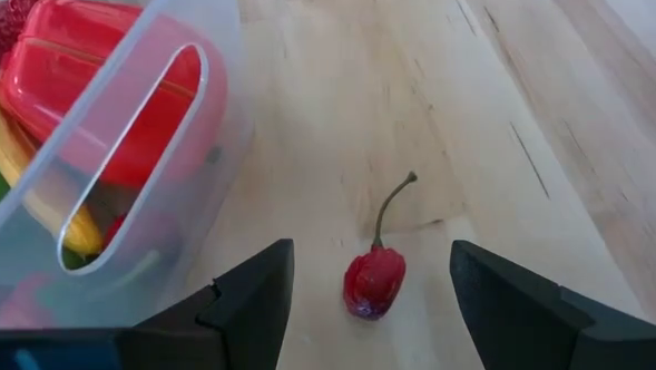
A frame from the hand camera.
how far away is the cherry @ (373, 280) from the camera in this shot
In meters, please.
0.11 m.
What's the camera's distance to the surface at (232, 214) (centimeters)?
14 cm.
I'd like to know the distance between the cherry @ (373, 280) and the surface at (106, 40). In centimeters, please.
10 cm.
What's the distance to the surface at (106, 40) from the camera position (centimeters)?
10 cm.
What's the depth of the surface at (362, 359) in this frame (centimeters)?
12 cm.
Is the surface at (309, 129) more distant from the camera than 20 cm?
Nope.
